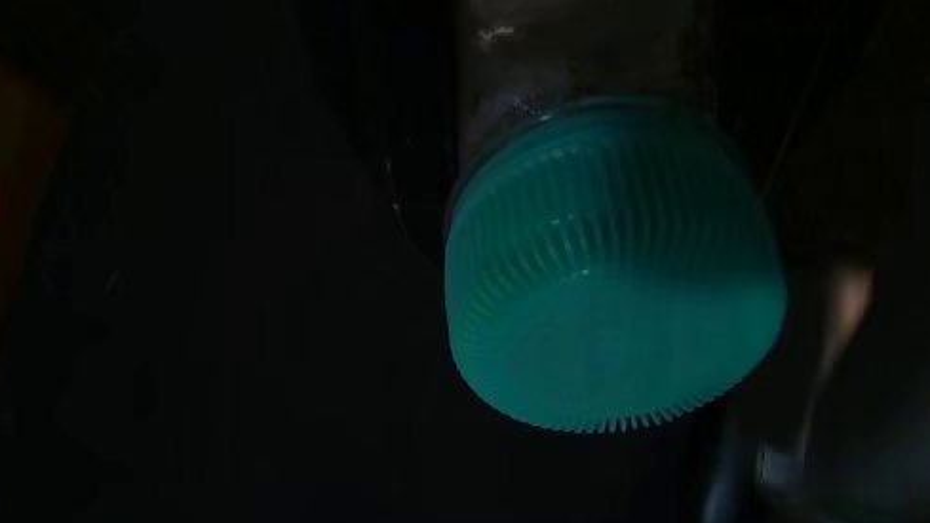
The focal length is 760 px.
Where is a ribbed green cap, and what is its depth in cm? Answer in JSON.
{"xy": [619, 288], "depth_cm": 6.3}
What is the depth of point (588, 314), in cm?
6.5
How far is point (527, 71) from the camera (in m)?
0.068
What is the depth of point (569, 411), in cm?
7.6
